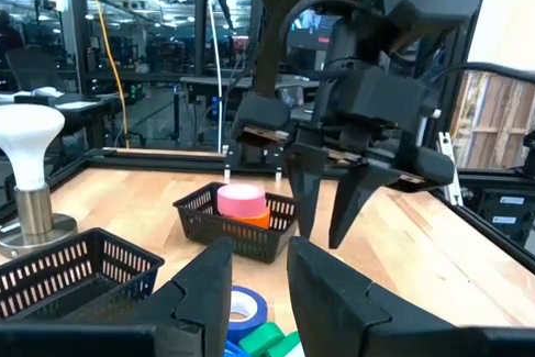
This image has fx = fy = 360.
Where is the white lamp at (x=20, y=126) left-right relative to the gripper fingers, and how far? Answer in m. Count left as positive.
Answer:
0.241
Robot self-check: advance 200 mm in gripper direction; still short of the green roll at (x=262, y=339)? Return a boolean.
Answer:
False
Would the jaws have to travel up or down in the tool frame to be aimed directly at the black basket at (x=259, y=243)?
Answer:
down
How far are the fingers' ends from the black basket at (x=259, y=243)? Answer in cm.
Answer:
32.7
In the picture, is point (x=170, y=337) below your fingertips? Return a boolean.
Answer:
True
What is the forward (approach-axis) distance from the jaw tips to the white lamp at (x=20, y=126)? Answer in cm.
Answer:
30.0
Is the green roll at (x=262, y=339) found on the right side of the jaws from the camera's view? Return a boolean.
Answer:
True
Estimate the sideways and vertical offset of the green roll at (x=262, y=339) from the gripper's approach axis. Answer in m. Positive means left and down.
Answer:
(-0.020, 0.164)
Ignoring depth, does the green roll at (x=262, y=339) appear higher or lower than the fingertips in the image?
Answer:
Lower
